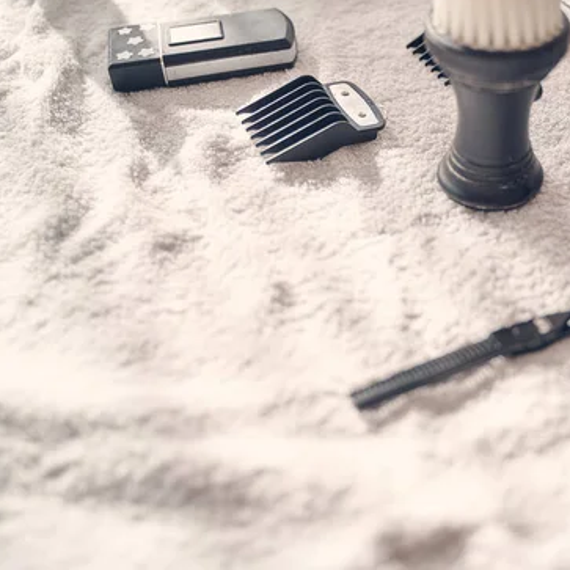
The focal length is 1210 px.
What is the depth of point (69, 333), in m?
0.53
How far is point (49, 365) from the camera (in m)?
0.52
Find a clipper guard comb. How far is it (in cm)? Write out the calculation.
Pixel: (310, 120)
Opposite edges: (244, 126), (380, 112)
Size in pixels = √((380 − 244)² + (126 − 112)²) = 137 px
Actual size ≈ 7.1 cm
Depth = focal length × actual size / size in pixels = 1210 × 7.1 / 137 = 62.7 cm
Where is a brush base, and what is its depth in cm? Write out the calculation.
Pixel: (493, 121)
Opposite edges: (487, 209), (498, 52)
Size in pixels = √((498 − 487)² + (209 − 52)²) = 157 px
Actual size ≈ 7.2 cm
Depth = focal length × actual size / size in pixels = 1210 × 7.2 / 157 = 55.5 cm
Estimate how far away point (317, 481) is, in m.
0.48
